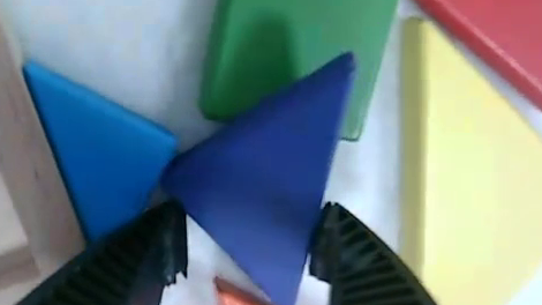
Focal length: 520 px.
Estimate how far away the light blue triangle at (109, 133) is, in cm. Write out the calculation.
Actual size ≈ 2.1 cm
Endpoints: (54, 154), (148, 119)
Size in the image = √((148 - 54)² + (154 - 119)²) = 100 px
Distance = focal length · actual size / size in the image = 520 · 2.1 / 100 = 10.9 cm
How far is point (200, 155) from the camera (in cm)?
10.7
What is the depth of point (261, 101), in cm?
11.0
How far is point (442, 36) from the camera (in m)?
0.11
